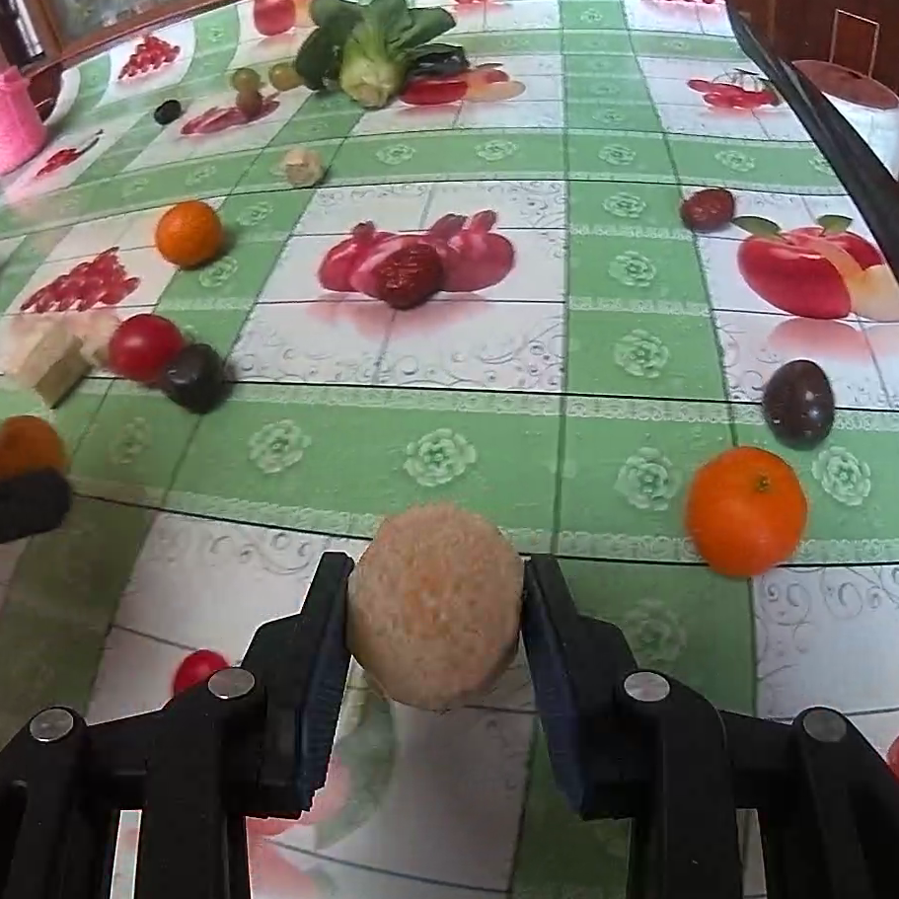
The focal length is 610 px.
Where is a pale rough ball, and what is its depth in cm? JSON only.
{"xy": [437, 619], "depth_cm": 10.3}
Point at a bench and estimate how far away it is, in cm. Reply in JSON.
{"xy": [536, 367], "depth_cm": 21.3}
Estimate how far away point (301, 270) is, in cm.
27.2
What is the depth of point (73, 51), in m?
1.136
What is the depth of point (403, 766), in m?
0.137
